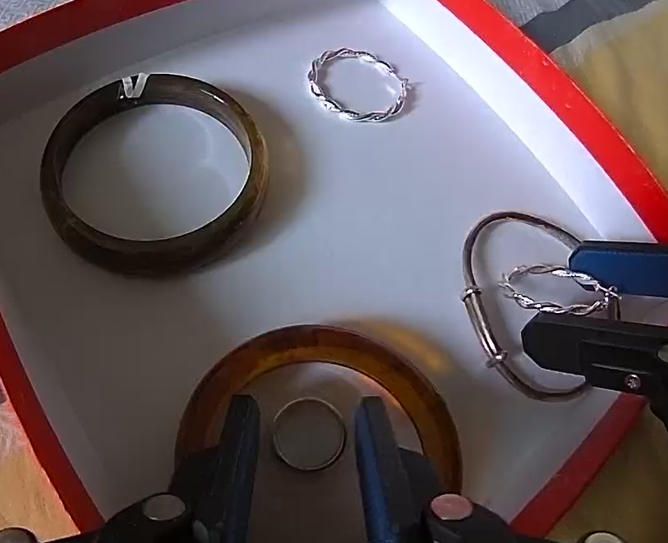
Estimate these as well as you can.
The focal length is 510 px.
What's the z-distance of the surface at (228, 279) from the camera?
approximately 14.5 cm
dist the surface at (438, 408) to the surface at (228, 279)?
approximately 7.0 cm
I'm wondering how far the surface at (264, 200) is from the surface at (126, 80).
approximately 6.6 cm
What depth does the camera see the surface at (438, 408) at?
approximately 13.4 cm
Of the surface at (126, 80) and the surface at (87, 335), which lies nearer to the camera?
the surface at (87, 335)
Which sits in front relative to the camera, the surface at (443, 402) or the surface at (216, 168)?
the surface at (443, 402)
